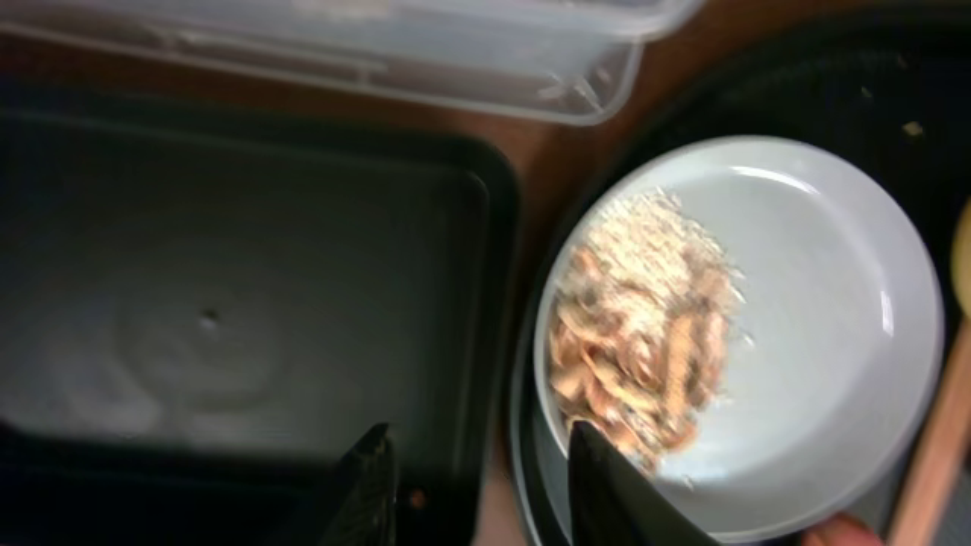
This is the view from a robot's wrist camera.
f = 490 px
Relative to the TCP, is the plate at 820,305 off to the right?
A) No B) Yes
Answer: B
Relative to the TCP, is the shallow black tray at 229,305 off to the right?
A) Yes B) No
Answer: B
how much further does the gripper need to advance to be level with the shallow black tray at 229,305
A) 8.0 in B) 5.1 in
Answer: B
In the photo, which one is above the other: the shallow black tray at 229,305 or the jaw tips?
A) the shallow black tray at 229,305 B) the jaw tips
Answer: A
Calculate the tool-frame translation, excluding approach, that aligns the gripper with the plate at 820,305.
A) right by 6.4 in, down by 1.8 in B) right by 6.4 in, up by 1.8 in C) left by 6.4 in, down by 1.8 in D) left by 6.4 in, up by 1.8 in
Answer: A
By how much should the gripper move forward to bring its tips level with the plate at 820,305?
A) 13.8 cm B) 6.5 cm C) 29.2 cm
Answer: A
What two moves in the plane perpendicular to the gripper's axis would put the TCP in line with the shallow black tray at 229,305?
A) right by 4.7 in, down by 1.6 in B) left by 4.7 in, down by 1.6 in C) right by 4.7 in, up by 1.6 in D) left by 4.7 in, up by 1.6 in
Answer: B
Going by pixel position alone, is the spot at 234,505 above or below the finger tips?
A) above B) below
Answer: B
